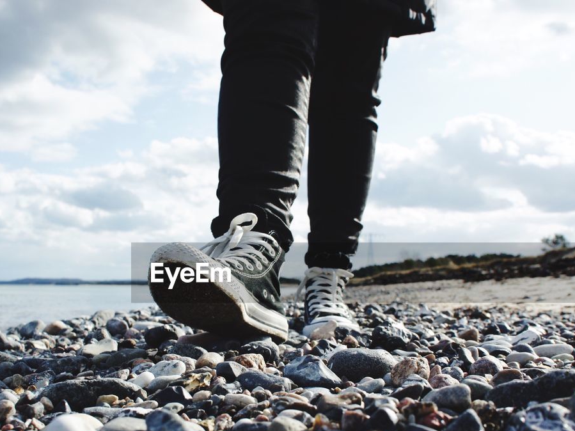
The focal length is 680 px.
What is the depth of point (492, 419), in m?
0.65
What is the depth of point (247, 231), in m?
1.08
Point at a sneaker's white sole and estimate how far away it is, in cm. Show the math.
Pixel: (213, 300)
Edge pixels: (151, 259), (286, 337)
Apparent size = √((286 − 151)² + (337 − 259)²) = 156 px
Actual size ≈ 23.3 cm
Distance from the camera = focal length × actual size / apparent size = 680 × 23.3 / 156 = 101.6 cm
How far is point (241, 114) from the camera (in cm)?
105.3
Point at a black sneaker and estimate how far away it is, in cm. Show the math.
Pixel: (229, 284)
Edge pixels: (149, 274), (279, 289)
Apparent size = √((279 − 149)² + (289 − 274)²) = 131 px
Actual size ≈ 20.0 cm
Distance from the camera = focal length × actual size / apparent size = 680 × 20.0 / 131 = 103.8 cm
